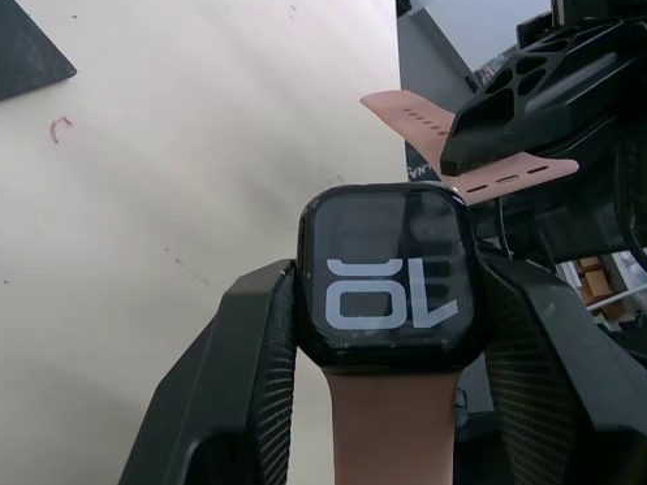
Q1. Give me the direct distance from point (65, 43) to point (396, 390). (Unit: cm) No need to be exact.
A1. 16 centimeters

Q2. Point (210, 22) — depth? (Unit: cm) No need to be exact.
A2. 25 centimeters

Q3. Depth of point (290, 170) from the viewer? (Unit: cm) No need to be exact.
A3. 24 centimeters

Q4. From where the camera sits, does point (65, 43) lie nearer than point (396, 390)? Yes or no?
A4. no

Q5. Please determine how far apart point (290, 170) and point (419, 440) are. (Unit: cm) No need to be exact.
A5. 17 centimeters

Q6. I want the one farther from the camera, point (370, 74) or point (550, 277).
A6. point (370, 74)

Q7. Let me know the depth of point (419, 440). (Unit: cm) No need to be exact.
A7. 9 centimeters

